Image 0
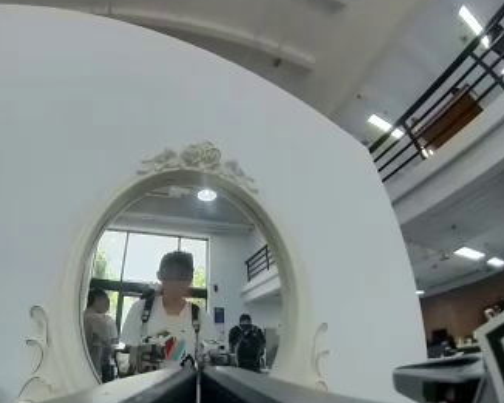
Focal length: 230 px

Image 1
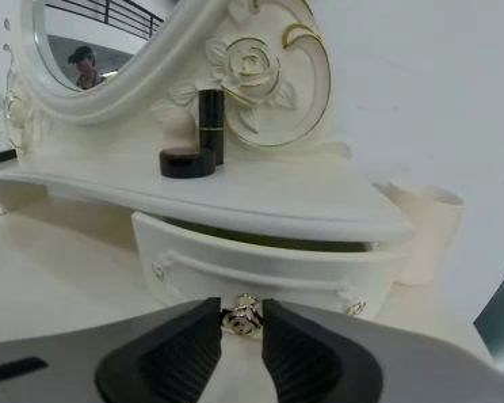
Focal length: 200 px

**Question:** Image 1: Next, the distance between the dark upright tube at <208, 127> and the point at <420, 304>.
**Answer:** Straight line: 27.0 cm.

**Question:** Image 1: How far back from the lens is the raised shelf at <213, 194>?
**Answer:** About 13.4 cm from the camera.

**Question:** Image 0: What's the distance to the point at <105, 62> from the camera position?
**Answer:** Depth: 74.0 cm.

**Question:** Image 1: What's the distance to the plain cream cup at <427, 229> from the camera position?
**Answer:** 15.2 cm.

